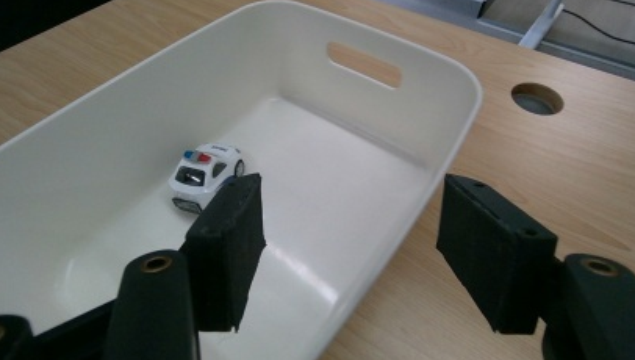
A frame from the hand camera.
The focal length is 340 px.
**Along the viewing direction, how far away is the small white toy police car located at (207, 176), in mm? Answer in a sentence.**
Looking through the camera, the small white toy police car located at (207, 176) is about 246 mm away.

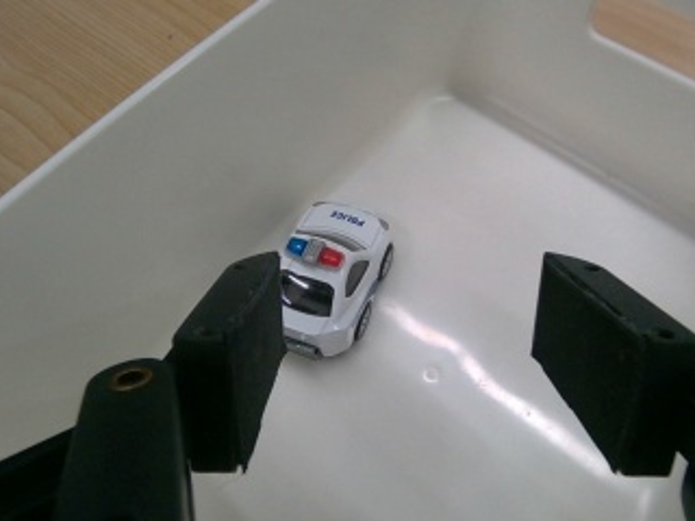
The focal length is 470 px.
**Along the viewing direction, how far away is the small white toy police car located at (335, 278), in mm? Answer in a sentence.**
Looking through the camera, the small white toy police car located at (335, 278) is about 165 mm away.

